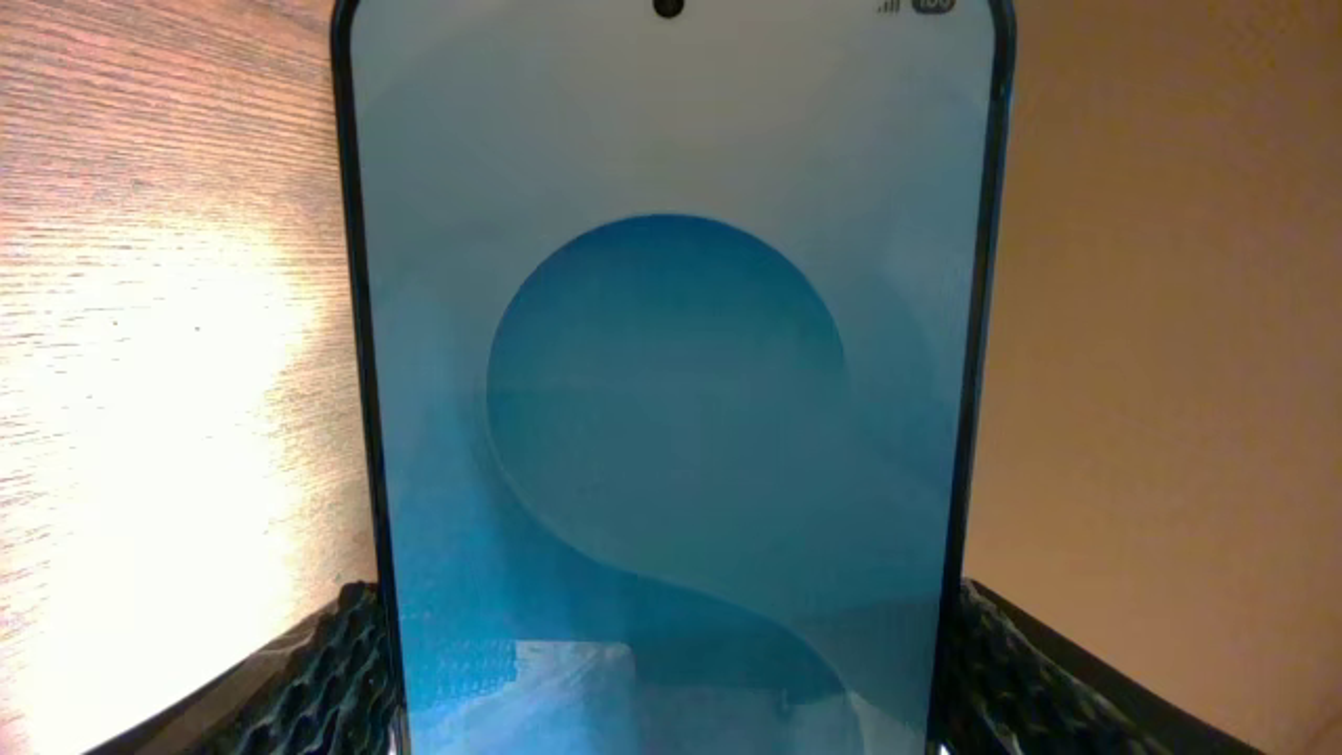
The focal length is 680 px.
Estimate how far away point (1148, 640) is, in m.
0.792
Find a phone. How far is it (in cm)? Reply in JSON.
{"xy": [674, 185], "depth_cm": 7.8}
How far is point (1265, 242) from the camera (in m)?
0.703
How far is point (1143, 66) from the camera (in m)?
0.724
